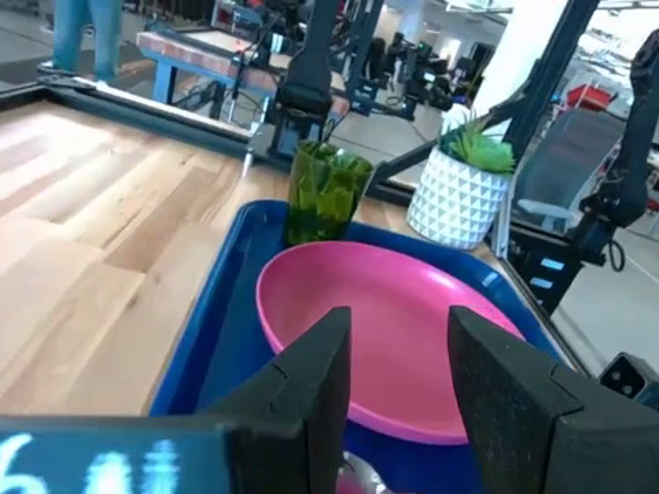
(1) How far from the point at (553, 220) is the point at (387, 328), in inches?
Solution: 73.3 inches
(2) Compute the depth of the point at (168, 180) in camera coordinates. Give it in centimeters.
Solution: 58.5 centimeters
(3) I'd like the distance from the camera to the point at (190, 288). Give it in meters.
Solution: 0.401 meters
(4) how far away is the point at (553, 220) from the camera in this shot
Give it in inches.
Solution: 78.1 inches
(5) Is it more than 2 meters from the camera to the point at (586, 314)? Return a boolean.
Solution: True
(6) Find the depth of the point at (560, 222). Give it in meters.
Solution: 1.973 meters
